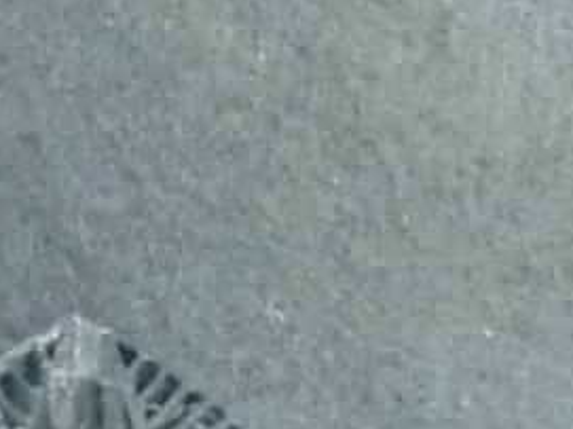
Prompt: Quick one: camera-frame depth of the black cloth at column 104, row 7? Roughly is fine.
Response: I'd say 0.13 metres.

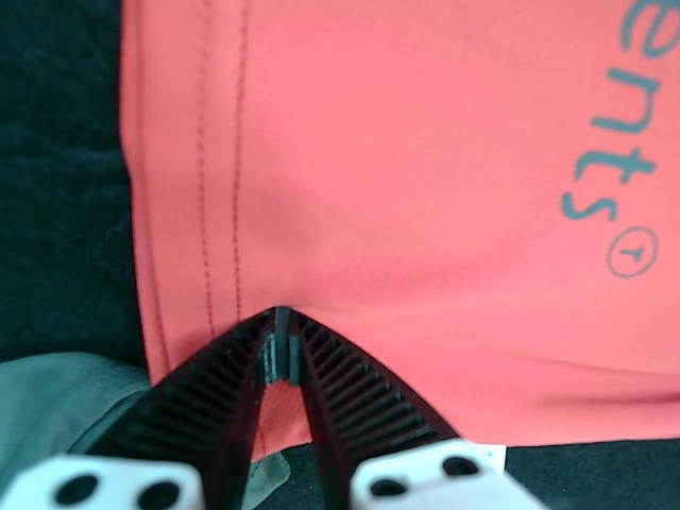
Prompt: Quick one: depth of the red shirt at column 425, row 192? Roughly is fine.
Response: I'd say 0.12 metres.

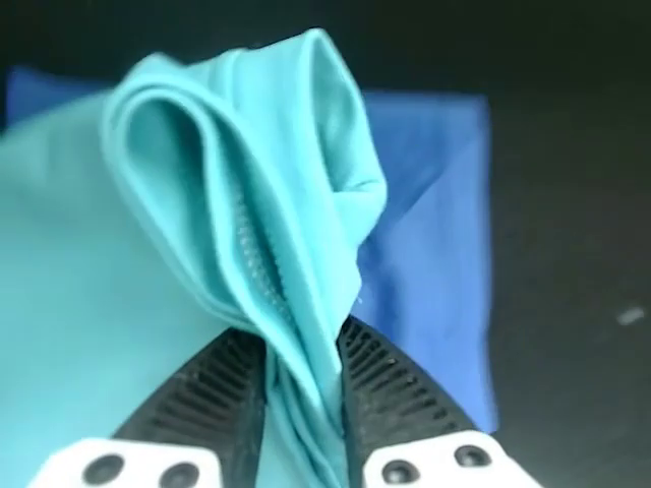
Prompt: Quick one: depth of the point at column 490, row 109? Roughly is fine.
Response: I'd say 0.23 metres.

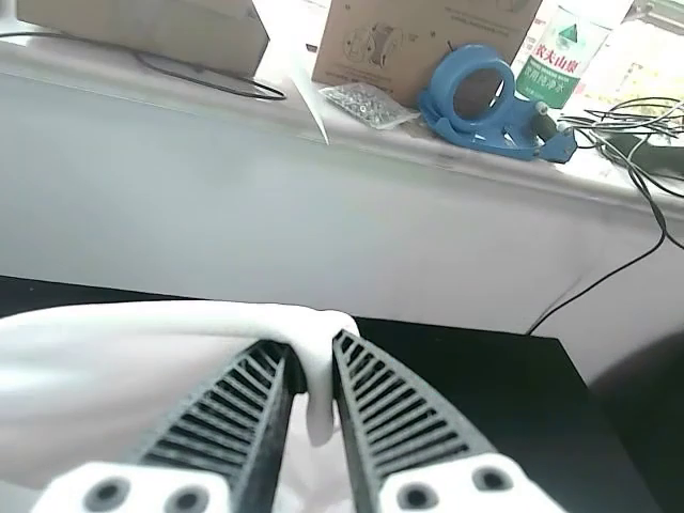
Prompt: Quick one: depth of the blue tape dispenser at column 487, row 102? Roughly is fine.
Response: I'd say 0.49 metres.

